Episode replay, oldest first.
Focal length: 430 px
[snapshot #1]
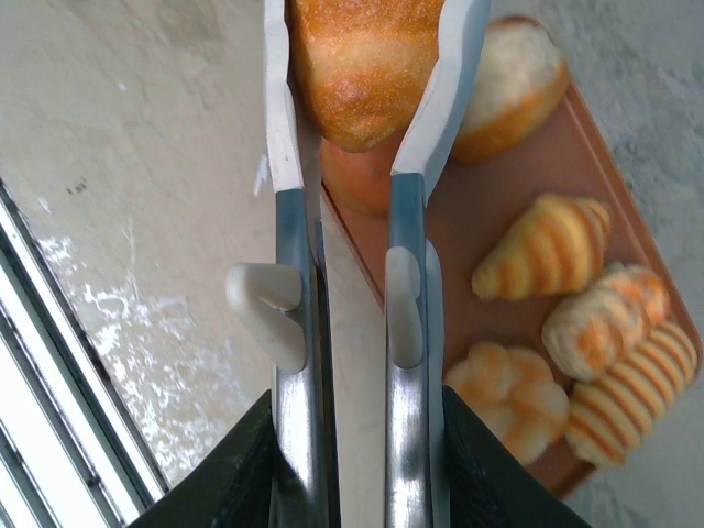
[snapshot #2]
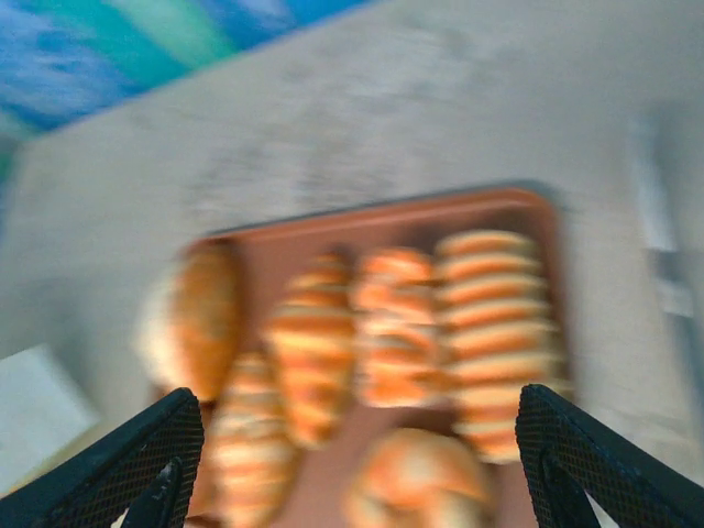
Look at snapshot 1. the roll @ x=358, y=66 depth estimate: 10.3 centimetres.
